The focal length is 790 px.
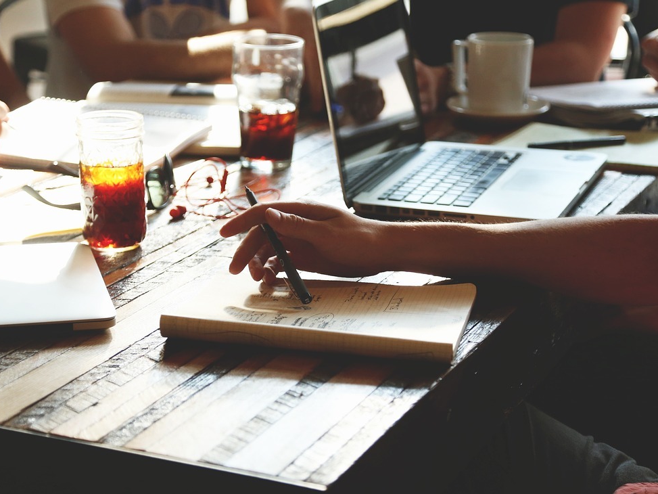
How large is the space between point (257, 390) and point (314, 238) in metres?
0.24

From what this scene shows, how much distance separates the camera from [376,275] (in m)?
0.92

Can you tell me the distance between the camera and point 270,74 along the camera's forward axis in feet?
4.56

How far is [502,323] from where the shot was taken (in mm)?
813

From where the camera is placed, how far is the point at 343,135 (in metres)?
1.18

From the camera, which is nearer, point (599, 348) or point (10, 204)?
point (10, 204)

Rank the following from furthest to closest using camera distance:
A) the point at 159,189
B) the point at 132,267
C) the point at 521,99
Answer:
the point at 521,99 → the point at 159,189 → the point at 132,267

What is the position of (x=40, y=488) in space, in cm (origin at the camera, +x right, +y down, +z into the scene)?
(-24, 20, 64)

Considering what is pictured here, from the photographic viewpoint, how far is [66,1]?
222cm

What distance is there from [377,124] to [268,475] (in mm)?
839

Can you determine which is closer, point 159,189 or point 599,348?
point 159,189

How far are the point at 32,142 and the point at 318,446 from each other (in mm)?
1041

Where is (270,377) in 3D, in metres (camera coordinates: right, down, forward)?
(-0.05, 0.12, 0.70)

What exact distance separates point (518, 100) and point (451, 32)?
0.77 metres

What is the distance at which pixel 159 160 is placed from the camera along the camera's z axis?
125 cm

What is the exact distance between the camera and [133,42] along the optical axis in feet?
6.83

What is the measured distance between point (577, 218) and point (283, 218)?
366 millimetres

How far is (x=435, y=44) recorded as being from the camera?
2345mm

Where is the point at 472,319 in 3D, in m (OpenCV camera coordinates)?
(0.15, 0.07, 0.82)

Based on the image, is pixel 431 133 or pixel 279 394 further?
pixel 431 133

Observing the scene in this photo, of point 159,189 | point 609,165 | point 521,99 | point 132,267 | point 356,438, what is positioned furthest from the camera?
point 521,99

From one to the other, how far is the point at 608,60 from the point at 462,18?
423mm

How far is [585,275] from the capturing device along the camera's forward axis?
93cm
